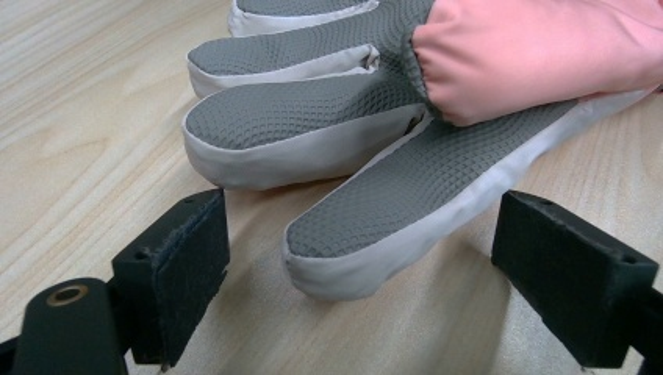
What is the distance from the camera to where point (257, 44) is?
0.10 meters

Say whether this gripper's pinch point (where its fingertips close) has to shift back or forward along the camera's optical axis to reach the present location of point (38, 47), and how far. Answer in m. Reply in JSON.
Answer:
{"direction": "forward", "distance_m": 0.033}

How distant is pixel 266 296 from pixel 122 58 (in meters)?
0.12

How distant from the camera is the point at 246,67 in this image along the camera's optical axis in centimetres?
9.4

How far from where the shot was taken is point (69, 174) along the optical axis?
0.12m

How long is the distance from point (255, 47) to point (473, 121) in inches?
2.61

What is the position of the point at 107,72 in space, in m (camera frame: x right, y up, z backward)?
(-0.092, 0.047, -0.138)

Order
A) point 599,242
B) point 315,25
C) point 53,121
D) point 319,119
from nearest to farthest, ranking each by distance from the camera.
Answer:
point 599,242, point 319,119, point 315,25, point 53,121

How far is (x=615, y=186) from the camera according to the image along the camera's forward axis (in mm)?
114

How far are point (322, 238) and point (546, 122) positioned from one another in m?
0.06

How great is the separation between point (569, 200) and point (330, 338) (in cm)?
9.0

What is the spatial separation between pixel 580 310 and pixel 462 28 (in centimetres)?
5.6

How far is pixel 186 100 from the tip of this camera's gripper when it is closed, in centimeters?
8.0

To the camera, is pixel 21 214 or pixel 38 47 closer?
pixel 21 214

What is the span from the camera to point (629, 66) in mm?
67

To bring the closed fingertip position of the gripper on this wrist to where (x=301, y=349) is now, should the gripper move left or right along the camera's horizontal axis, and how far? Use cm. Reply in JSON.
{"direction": "left", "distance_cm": 1.8}

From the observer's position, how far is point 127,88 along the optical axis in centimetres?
13.4

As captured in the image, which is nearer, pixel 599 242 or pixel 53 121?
pixel 599 242

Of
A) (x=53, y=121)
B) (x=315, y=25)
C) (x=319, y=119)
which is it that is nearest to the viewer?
(x=319, y=119)

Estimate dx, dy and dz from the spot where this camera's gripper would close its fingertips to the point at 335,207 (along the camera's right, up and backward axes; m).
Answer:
(-0.010, 0.003, 0.044)

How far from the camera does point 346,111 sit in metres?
0.08

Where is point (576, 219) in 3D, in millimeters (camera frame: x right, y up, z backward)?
(51, -7, -70)

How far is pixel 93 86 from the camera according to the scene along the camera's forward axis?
134mm

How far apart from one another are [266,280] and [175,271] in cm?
3.8

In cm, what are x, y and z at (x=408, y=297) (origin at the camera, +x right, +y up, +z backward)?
(2.3, -3.2, -9.6)

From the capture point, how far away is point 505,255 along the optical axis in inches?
3.38

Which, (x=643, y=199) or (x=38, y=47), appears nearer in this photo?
(x=643, y=199)
